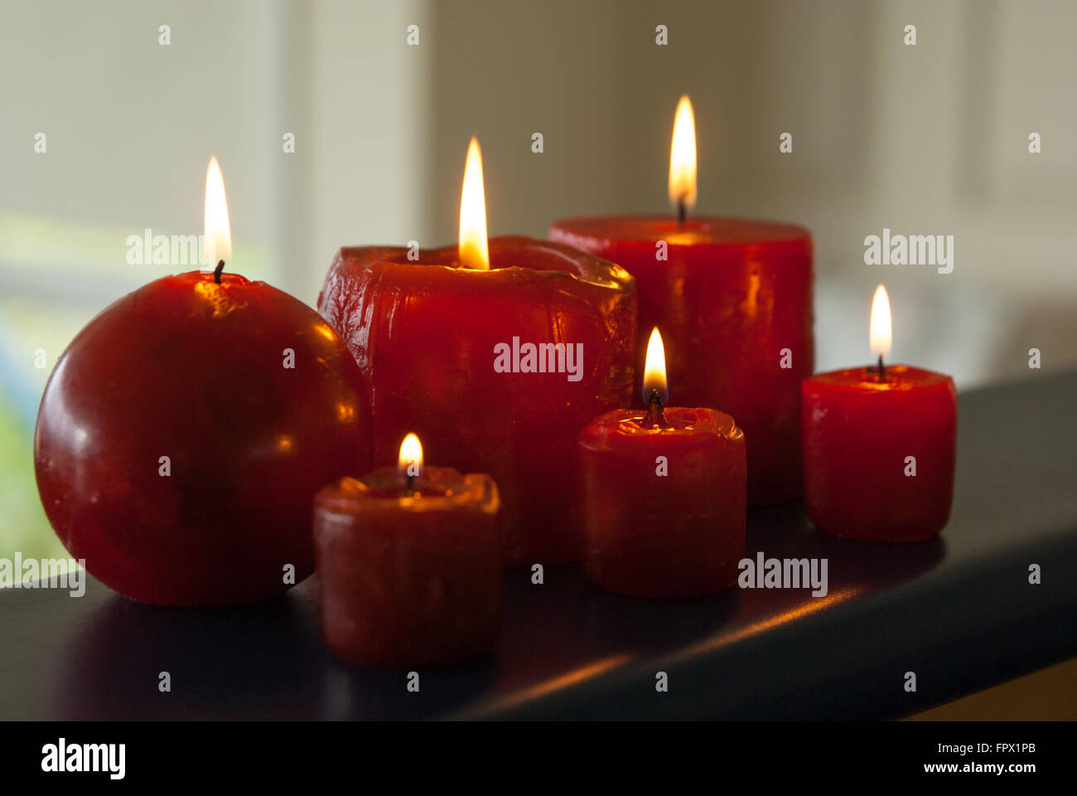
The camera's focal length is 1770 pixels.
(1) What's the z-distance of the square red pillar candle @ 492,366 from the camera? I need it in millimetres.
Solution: 512 millimetres
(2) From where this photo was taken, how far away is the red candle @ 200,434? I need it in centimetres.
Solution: 46.4 centimetres
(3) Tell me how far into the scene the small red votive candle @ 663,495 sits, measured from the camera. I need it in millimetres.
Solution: 498 millimetres
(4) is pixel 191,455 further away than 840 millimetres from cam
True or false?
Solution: false
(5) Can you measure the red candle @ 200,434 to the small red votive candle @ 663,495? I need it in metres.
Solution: 0.130 metres
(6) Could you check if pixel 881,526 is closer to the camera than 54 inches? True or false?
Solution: true
